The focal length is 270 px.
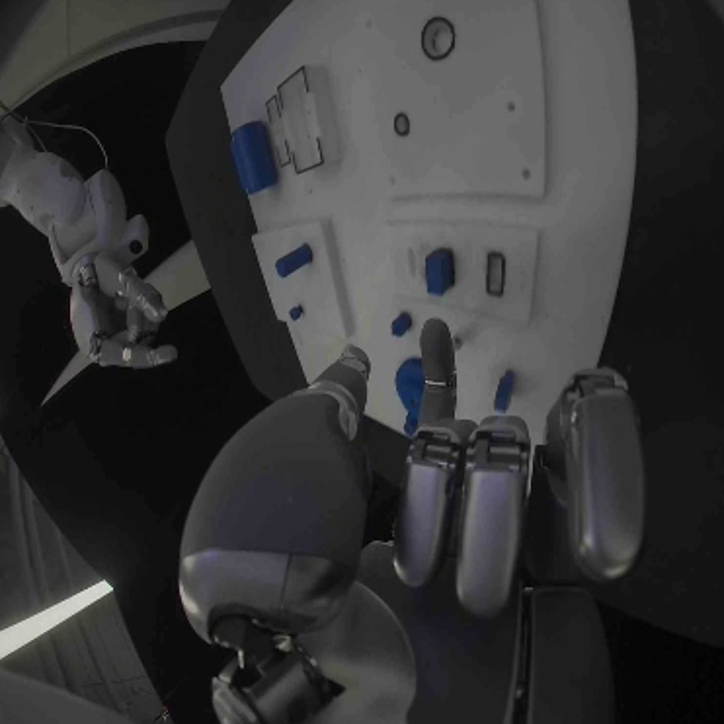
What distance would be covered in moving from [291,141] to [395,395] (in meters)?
0.240

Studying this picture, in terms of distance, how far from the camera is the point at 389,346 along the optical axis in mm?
278

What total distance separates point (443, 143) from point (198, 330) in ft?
5.509

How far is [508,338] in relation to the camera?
179 millimetres

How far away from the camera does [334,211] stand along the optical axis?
0.237m

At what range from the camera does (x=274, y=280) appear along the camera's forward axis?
0.343 meters

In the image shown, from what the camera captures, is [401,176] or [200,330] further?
[200,330]

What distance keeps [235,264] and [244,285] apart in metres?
0.038

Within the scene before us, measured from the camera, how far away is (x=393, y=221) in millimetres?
198

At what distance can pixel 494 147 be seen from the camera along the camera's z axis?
0.396ft

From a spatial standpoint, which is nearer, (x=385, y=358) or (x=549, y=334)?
(x=549, y=334)

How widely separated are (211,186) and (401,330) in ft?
1.323

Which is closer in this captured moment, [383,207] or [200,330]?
[383,207]

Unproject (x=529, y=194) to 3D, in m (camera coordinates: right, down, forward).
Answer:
(0.090, -0.077, 0.119)

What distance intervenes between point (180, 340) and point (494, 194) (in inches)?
66.43

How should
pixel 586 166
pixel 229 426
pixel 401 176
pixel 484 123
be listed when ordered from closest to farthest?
1. pixel 586 166
2. pixel 484 123
3. pixel 401 176
4. pixel 229 426

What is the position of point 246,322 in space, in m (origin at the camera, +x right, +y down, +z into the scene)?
(-0.252, -0.071, 0.558)

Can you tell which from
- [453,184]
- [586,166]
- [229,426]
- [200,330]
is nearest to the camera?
[586,166]

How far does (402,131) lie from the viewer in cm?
15.2

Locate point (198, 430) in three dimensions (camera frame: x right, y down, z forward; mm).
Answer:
(-1042, 322, 1497)

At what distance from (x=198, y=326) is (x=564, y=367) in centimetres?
172.7

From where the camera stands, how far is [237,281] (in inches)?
19.44

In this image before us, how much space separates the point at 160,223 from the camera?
1.157 meters
